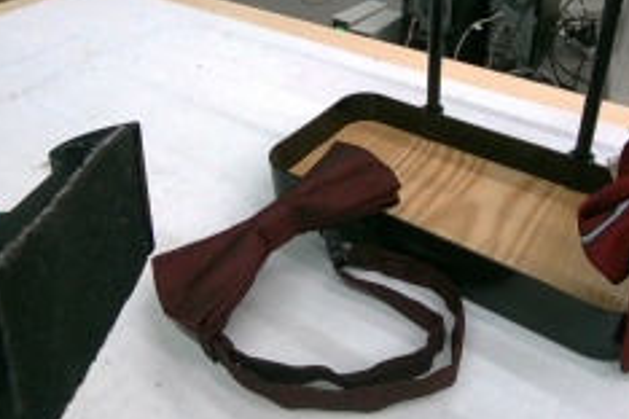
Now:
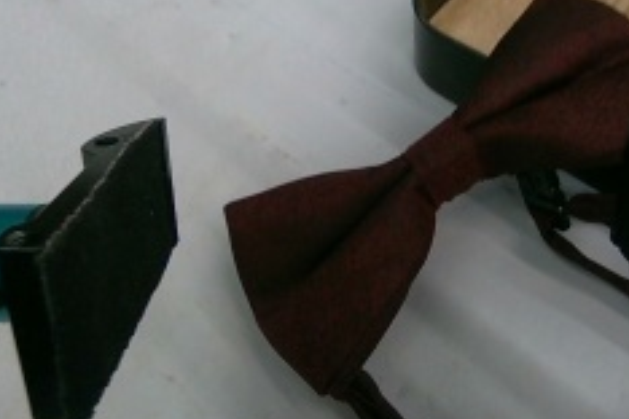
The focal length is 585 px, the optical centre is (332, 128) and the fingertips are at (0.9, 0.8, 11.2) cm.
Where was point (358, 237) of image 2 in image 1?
[225, 257]
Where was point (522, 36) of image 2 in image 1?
[320, 163]
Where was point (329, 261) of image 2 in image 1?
[208, 272]
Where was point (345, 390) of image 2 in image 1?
[210, 337]
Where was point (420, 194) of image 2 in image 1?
[260, 235]
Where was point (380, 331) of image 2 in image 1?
[233, 301]
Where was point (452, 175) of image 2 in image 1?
[277, 225]
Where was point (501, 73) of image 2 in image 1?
[306, 178]
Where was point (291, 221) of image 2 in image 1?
[190, 257]
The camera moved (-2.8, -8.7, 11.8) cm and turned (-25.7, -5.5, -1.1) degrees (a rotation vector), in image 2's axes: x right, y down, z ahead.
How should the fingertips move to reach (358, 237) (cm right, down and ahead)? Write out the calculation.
Match in image 1: (225, 257)
Lens distortion: small
Without the rotation = (225, 257) rotated by (25.7, 5.5, 1.1) degrees = (283, -12)
Disparity in y = -12 - 237 = -249 px
Pixels from centre = -12 - 128 = -140 px
Depth = (focal length × move down - pixels from centre × move ahead) / disparity = (585 × (-8.7) - (-140) × 11.8) / (-249) = (-5089.5 - (-1652)) / (-249) = -3437.5 / (-249) = 13.8 cm
Right of the camera = (x - centre x) × depth / focal length = (358 - 332) × 13.8 / 585 = 0.6 cm
Down from the camera = (y - centre y) × depth / focal length = (237 - 128) × 13.8 / 585 = 2.6 cm
From the fingertips = (right, down, depth) - fingertips = (0.6, 2.6, 13.8) - (0.9, 0.8, 11.2) = (-0.3, 1.8, 2.6) cm
Between the fingers? no
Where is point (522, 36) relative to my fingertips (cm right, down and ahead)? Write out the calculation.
Match in image 1: (320, 163)
Lens distortion: small
Without the rotation = (320, 163) rotated by (25.7, 5.5, 1.1) degrees = (380, -112)
Disparity in y = -112 - 36 = -148 px
Pixels from centre = -112 - 128 = -240 px
Depth = (focal length × move down - pixels from centre × move ahead) / disparity = (585 × (-8.7) - (-240) × 11.8) / (-148) = (-5089.5 - (-2832)) / (-148) = -2257.5 / (-148) = 15.3 cm
Right of the camera = (x - centre x) × depth / focal length = (522 - 332) × 15.3 / 585 = 5.0 cm
Down from the camera = (y - centre y) × depth / focal length = (36 - 128) × 15.3 / 585 = -2.4 cm
From the fingertips = (right, down, depth) - fingertips = (5.0, -2.4, 15.3) - (0.9, 0.8, 11.2) = (4.1, -3.2, 4.1) cm
Between the fingers? no
